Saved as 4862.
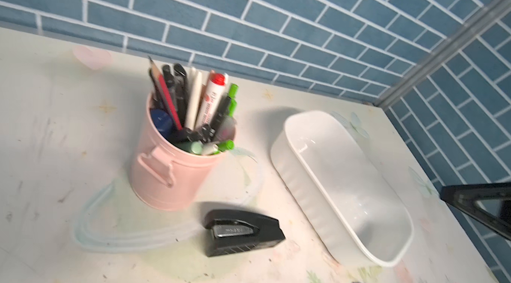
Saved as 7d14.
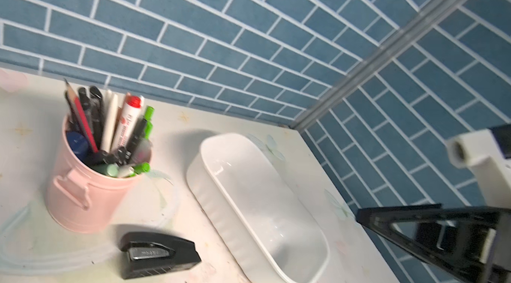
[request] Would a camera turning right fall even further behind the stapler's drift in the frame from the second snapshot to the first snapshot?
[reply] No
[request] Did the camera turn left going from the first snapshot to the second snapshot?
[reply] No
